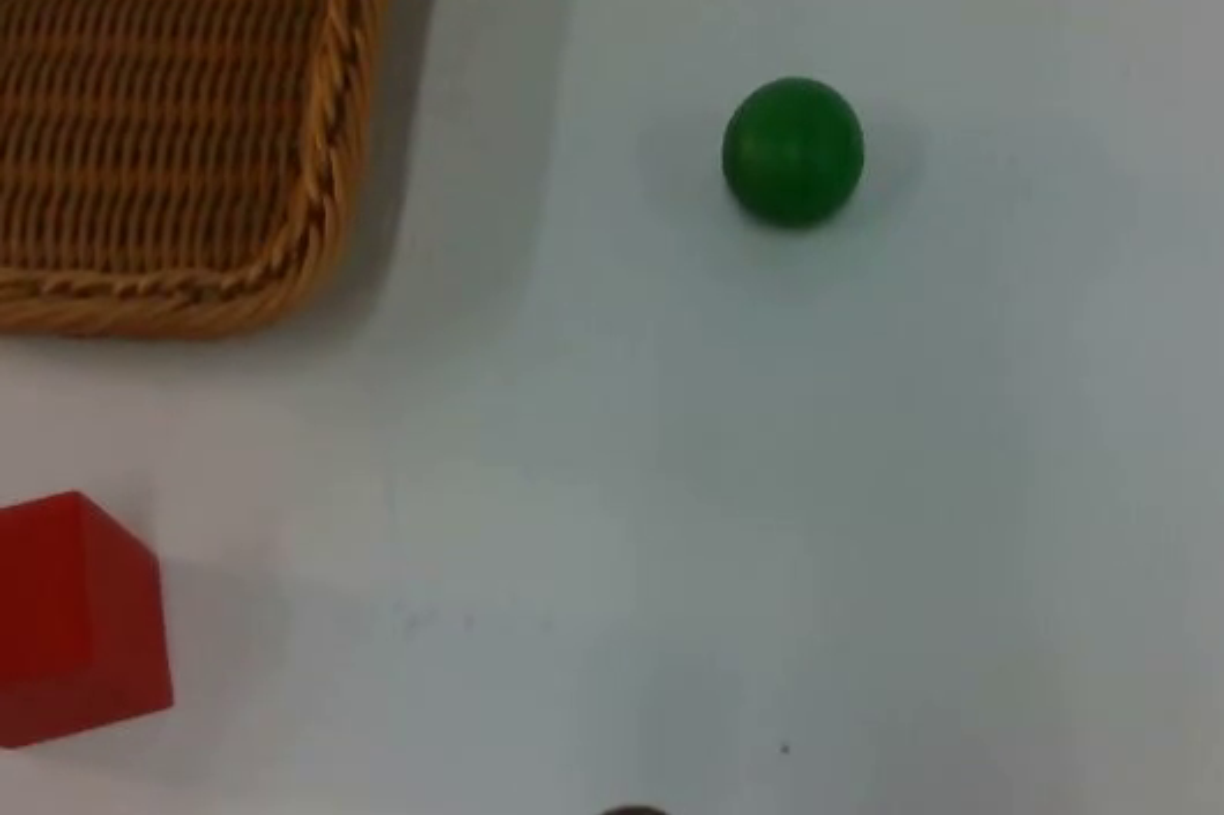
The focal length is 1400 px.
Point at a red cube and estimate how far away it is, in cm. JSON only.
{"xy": [84, 661], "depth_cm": 35.2}
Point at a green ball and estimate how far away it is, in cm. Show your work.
Position in the image: (793, 139)
Edge pixels: (793, 79), (793, 227)
Apparent size = 227 - 79 = 148 px
Real size ≈ 4.4 cm
Distance from the camera = focal length * real size / apparent size = 1400 * 4.4 / 148 = 41.6 cm
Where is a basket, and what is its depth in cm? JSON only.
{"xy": [188, 72], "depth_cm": 46.8}
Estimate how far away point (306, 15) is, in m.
0.475
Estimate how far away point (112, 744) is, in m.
0.396
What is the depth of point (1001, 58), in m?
0.479
